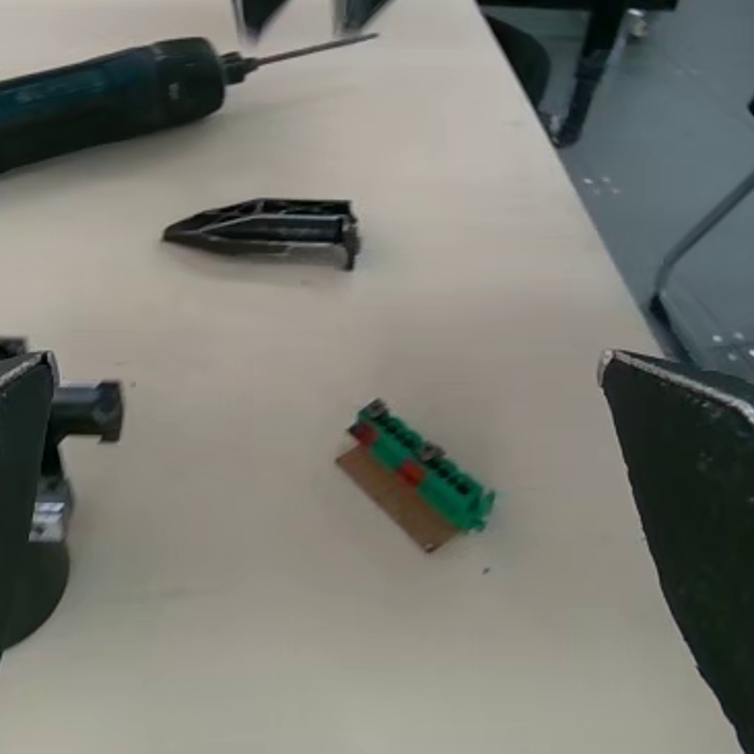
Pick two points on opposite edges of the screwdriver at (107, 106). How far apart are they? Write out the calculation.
Actual size ≈ 3.7 cm
Endpoints: (95, 57), (116, 141)
Apparent size = √((116 − 95)² + (141 − 57)²) = 87 px
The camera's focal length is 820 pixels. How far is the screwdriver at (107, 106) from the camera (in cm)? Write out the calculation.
Distance = focal length × actual size ÷ apparent size = 820 × 3.7 ÷ 87 = 34.9 cm
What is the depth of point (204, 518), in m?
0.24
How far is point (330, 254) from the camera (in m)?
0.32
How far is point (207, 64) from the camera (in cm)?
37.1
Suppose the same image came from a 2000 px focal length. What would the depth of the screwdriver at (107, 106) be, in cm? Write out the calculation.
Distance = focal length × actual size ÷ apparent size = 2000 × 3.7 ÷ 87 = 85.1 cm
